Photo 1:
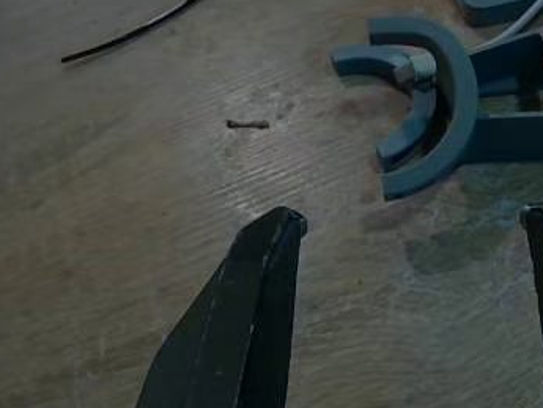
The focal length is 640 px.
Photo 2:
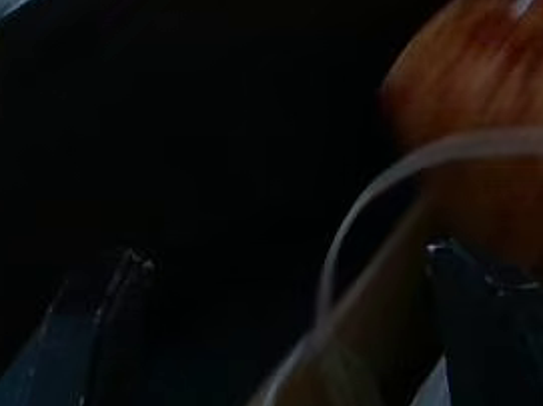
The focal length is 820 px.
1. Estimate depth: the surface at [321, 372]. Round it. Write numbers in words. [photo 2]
thirty-nine centimetres
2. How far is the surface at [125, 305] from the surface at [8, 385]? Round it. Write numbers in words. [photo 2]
two centimetres
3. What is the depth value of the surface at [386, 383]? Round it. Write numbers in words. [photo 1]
eighteen centimetres
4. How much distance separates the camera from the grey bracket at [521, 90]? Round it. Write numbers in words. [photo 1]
twenty-two centimetres
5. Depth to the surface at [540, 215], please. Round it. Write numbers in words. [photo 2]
thirty-six centimetres
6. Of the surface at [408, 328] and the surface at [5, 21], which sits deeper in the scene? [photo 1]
the surface at [5, 21]
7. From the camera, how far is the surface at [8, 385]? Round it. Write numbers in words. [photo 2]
eight centimetres
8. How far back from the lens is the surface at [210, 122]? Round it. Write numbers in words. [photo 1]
twenty-five centimetres
